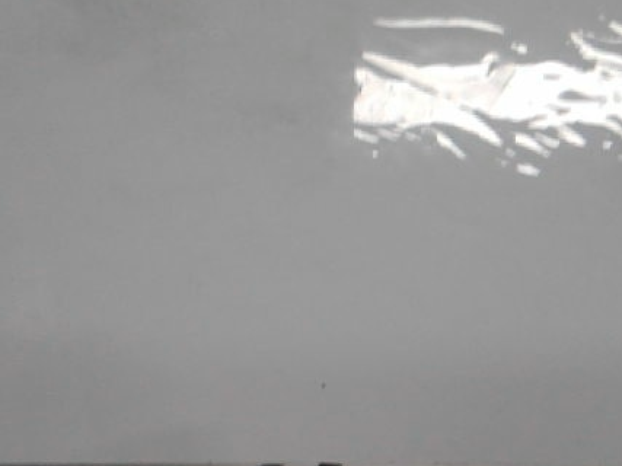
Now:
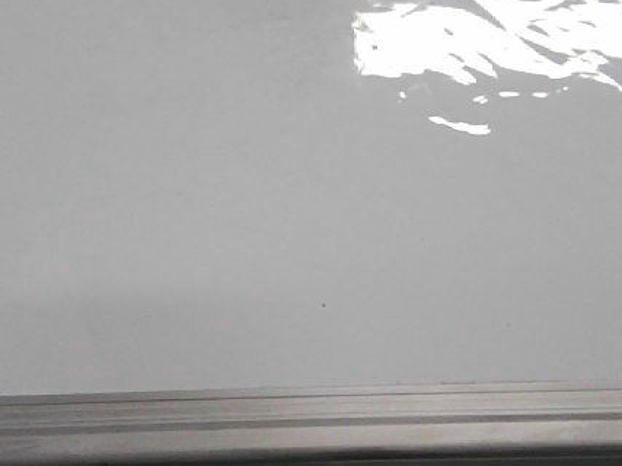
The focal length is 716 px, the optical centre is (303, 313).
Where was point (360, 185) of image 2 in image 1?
[358, 256]
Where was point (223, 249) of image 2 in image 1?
[226, 317]
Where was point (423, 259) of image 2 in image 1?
[418, 328]
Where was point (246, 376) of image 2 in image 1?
[247, 440]
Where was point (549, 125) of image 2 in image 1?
[538, 201]
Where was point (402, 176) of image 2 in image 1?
[398, 248]
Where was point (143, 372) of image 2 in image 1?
[147, 436]
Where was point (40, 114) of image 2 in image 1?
[52, 186]
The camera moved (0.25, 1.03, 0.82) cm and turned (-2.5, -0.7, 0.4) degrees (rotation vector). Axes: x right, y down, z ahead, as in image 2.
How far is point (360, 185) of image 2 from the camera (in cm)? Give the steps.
Same point in image 1: (358, 256)
Lens distortion: small
Without the rotation = (358, 256) rotated by (2.5, 0.7, -0.4) degrees = (367, 224)
Disparity in y = 224 - 185 = 39 px
Pixels from centre = 224 - 313 = -89 px
Depth = (focal length × move down - pixels from centre × move ahead) / disparity = (716 × 1.03 - (-89) × 0.82) / 39 = (737.48 - (-72.98)) / 39 = 810.46 / 39 = 20.8 cm
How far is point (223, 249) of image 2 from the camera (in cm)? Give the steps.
Same point in image 1: (226, 317)
Lens distortion: small
Without the rotation = (226, 317) rotated by (2.5, 0.7, -0.4) degrees = (235, 286)
Disparity in y = 286 - 249 = 37 px
Pixels from centre = 286 - 313 = -27 px
Depth = (focal length × move down - pixels from centre × move ahead) / disparity = (716 × 1.03 - (-27) × 0.82) / 37 = (737.48 - (-22.14)) / 37 = 759.62 / 37 = 20.5 cm
